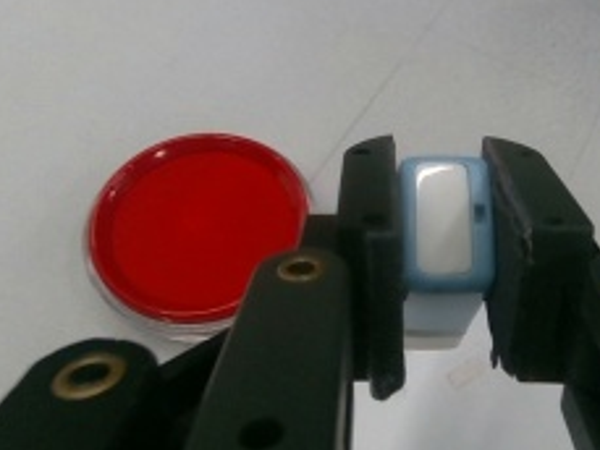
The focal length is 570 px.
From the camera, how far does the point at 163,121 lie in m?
0.250

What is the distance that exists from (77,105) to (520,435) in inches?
8.53

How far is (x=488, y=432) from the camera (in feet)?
0.579

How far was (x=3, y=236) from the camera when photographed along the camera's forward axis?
22.6 centimetres

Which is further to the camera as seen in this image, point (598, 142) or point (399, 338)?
point (598, 142)

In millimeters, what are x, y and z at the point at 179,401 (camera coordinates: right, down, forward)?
(-15, 22, 74)

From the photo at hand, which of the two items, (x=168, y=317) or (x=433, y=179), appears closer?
(x=433, y=179)

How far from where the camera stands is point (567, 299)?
0.081 m

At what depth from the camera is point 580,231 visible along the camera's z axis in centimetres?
7.8

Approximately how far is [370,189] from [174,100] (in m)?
0.178

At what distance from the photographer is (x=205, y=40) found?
27.3cm

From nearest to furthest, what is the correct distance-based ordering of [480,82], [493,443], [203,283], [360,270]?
[360,270], [493,443], [203,283], [480,82]

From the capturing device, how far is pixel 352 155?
10.8cm

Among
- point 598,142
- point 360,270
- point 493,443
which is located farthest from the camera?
point 598,142

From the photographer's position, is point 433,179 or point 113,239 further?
point 113,239

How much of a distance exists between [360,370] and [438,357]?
0.358ft

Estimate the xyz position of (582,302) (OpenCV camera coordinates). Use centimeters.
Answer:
(4.0, 1.1, 7.5)

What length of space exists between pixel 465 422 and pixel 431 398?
13 millimetres

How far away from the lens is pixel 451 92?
0.251 metres

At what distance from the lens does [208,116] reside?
0.250 m

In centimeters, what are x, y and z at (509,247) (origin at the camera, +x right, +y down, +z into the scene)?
(3.4, 0.4, 8.7)

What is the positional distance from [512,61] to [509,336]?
20.9cm
